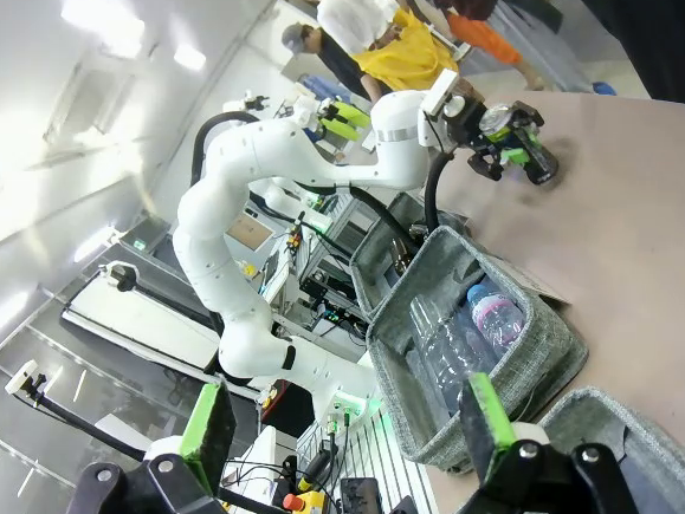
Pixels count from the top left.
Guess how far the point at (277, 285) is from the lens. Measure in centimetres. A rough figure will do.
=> Roughly 239 centimetres from the viewpoint.
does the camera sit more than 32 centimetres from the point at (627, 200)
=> Yes.
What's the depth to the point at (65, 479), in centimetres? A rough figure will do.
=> It's about 211 centimetres away.
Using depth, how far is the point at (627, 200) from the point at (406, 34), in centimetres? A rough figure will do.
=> Around 223 centimetres, point to point.
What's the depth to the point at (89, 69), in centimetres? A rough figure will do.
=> Roughly 234 centimetres.
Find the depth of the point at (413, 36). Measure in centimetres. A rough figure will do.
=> Around 231 centimetres.
